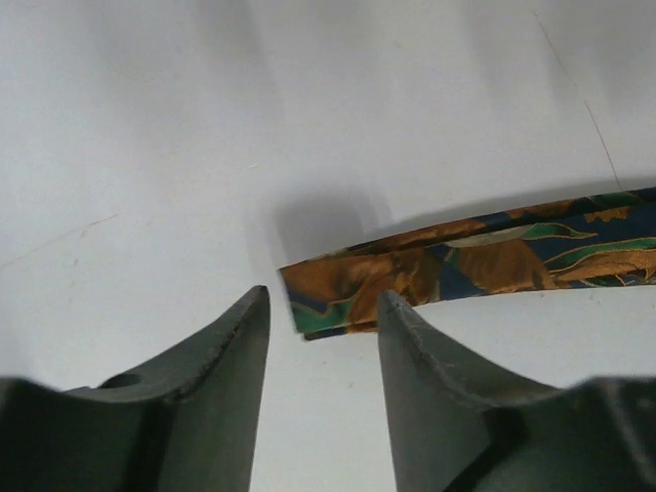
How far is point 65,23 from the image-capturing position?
0.27 m

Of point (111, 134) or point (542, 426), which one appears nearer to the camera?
point (542, 426)

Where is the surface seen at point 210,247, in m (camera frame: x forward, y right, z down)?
(0.266, -0.071, 0.001)

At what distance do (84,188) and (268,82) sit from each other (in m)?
0.14

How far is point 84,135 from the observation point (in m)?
0.28

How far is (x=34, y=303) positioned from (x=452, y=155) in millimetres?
282

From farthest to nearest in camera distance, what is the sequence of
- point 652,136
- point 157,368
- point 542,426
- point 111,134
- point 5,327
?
point 5,327
point 111,134
point 652,136
point 157,368
point 542,426

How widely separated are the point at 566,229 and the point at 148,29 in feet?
0.86

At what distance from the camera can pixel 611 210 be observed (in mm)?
216

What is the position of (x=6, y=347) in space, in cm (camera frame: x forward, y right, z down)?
(29.7, -22.0, 7.0)

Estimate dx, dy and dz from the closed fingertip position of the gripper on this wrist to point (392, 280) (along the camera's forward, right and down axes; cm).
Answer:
(7.2, 3.5, -0.1)

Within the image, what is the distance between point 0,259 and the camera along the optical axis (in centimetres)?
29.2

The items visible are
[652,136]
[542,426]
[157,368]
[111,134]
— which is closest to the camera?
[542,426]

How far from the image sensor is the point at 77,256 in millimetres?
282

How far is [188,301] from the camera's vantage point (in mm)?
271

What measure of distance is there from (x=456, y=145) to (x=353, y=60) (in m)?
0.07

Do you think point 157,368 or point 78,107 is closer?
point 157,368

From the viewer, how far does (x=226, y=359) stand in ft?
0.28

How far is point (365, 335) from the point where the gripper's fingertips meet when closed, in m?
0.11

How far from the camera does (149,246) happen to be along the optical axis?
0.27 meters

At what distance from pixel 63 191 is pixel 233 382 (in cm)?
25.5

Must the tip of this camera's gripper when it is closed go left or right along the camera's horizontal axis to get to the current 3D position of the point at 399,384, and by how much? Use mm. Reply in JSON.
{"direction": "right", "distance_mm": 19}

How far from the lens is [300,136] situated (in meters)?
0.25

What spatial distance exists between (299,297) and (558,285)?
13.2cm

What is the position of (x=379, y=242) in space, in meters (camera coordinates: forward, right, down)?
(0.245, 0.029, -0.002)

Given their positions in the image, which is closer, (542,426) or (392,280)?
(542,426)

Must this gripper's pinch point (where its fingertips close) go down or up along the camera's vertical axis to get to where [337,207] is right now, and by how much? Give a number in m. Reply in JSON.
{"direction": "up", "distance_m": 0.040}
